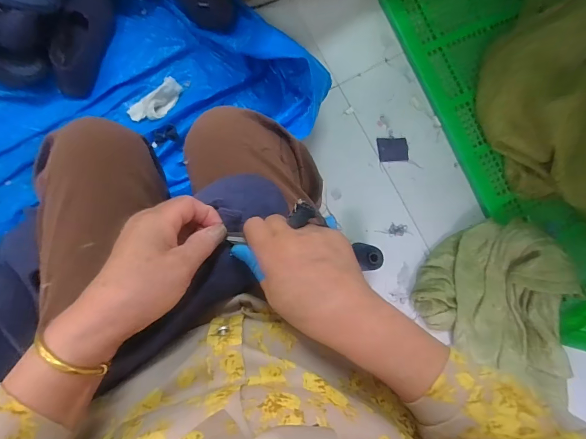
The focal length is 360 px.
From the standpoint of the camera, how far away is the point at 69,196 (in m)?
0.346

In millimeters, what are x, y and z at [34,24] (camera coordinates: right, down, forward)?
(-513, -388, 707)

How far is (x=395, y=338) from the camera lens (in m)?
0.259

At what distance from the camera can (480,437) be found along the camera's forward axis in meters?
0.257

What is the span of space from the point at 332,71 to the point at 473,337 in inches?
29.69

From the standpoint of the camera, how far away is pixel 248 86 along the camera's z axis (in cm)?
86.4

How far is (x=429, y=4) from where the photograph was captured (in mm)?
947

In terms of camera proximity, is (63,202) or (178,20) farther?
(178,20)

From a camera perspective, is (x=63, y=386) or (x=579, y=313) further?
(x=579, y=313)

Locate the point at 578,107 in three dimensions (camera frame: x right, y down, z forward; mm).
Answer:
(618, -243, 769)

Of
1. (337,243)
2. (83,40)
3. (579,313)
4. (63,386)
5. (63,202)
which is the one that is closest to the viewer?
(63,386)

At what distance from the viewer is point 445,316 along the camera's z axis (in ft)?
2.807

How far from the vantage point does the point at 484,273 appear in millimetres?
883

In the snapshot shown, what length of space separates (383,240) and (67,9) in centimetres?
89.3

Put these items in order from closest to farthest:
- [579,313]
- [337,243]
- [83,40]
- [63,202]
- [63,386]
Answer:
1. [63,386]
2. [337,243]
3. [63,202]
4. [83,40]
5. [579,313]

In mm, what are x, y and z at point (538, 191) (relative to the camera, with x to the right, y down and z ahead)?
(624, -70, 903)

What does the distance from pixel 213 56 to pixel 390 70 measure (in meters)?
0.457

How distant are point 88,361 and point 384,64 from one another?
3.102ft

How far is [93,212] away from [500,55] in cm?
102.4

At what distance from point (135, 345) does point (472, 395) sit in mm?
266

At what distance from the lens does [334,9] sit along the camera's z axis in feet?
3.043

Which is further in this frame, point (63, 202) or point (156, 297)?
point (63, 202)

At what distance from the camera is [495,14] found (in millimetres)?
975
